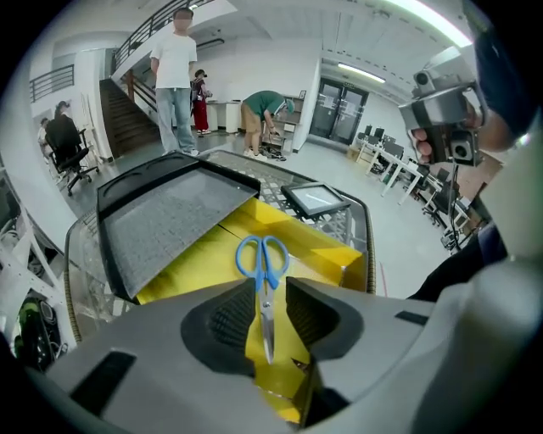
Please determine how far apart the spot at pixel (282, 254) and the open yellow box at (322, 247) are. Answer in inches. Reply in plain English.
The distance from the spot at pixel (282, 254) to the open yellow box at (322, 247) is 2.5 inches.

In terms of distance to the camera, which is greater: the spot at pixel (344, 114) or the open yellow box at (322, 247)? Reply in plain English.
Ranking the spot at pixel (344, 114) and the open yellow box at (322, 247) by depth, the farther comes out as the spot at pixel (344, 114).

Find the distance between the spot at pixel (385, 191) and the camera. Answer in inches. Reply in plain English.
The range from the camera to the spot at pixel (385, 191) is 78.1 inches.

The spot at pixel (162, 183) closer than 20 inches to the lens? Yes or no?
Yes.

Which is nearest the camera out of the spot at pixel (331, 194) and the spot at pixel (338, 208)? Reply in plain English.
In this photo, of the spot at pixel (331, 194) and the spot at pixel (338, 208), the one closer to the camera is the spot at pixel (338, 208).

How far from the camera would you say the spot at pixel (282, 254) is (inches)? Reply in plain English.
In this image, the depth of the spot at pixel (282, 254) is roughly 7.1 inches.

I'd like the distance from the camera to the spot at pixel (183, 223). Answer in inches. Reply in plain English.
The photo places the spot at pixel (183, 223) at a depth of 5.2 inches.

